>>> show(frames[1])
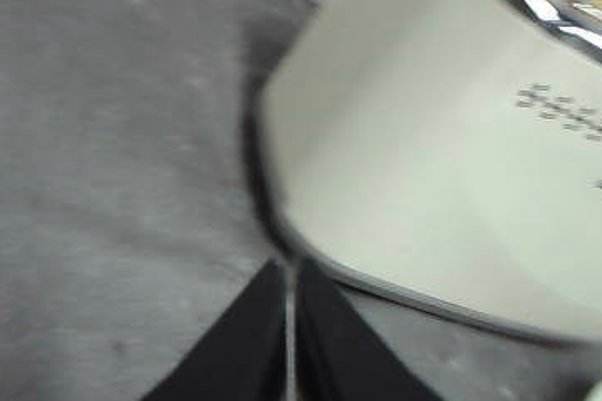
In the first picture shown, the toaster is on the right.
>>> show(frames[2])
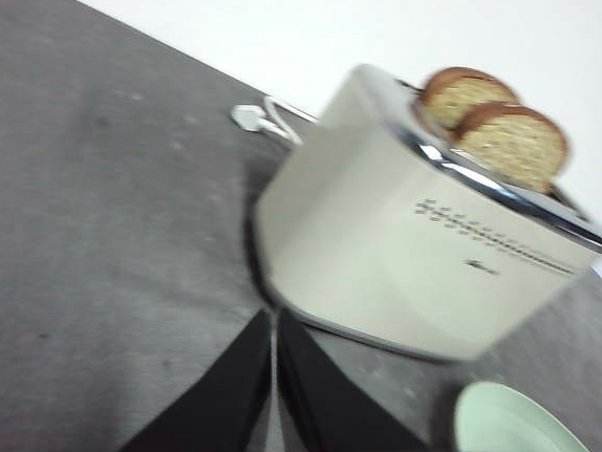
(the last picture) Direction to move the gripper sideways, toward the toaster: right.
